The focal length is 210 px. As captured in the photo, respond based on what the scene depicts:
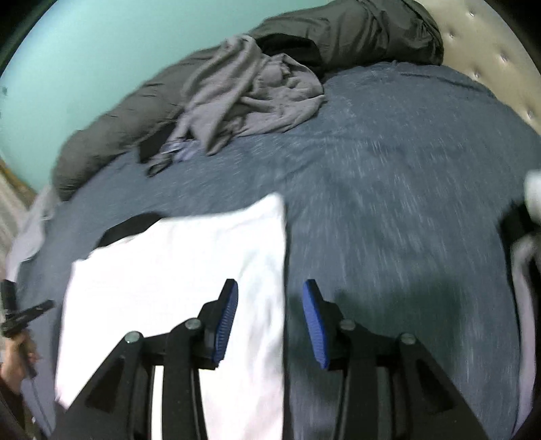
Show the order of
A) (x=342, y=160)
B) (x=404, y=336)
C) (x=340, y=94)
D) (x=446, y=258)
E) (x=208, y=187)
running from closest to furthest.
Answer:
1. (x=404, y=336)
2. (x=446, y=258)
3. (x=342, y=160)
4. (x=208, y=187)
5. (x=340, y=94)

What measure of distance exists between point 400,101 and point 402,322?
1.285 ft

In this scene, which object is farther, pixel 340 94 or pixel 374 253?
pixel 340 94

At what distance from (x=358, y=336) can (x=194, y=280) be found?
182 millimetres

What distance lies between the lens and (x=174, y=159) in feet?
1.364

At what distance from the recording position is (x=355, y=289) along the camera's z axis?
163 mm

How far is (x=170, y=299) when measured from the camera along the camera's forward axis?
20.9 cm

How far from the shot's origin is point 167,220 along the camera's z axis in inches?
10.31

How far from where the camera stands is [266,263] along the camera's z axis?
0.642ft

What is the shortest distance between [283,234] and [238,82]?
1.115 feet

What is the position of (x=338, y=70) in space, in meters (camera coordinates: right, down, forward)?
(0.182, -0.444, 0.414)

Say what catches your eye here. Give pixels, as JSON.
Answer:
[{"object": "rolled dark duvet", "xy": [355, 30]}]

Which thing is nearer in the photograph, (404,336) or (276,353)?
(404,336)

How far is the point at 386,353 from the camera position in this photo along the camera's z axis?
0.061m

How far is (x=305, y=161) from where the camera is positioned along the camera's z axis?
0.889ft

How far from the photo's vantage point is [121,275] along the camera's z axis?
0.260 meters

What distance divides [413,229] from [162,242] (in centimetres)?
29.4

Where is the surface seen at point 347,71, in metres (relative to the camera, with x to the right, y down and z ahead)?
(0.202, -0.432, 0.402)
